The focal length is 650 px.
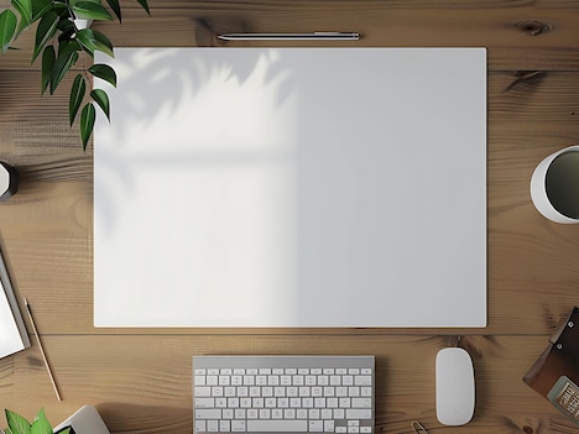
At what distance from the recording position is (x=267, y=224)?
0.97 m

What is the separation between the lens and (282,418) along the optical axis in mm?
970

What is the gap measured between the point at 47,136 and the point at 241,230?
0.33 m

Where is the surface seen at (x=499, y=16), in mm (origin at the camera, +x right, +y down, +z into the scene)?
(312, -298, 971)

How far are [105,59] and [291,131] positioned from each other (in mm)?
295

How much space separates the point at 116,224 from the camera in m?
0.97

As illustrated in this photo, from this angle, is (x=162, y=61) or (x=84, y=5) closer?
(x=84, y=5)

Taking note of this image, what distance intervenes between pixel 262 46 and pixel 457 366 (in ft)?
1.82

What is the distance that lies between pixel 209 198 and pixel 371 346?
1.08 feet

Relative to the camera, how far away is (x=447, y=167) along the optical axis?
3.15 ft

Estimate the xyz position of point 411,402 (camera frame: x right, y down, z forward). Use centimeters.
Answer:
(18, 28, 98)

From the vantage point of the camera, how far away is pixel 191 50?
966 millimetres

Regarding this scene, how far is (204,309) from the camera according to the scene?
973 mm

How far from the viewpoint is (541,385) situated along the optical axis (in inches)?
37.9

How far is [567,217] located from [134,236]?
0.62 metres

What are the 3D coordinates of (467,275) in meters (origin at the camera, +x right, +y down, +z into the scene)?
(0.26, 0.09, 0.97)

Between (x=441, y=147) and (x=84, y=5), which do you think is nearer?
(x=84, y=5)

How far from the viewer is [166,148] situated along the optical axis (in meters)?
0.97

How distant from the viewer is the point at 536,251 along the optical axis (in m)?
0.97

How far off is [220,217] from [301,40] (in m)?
0.29
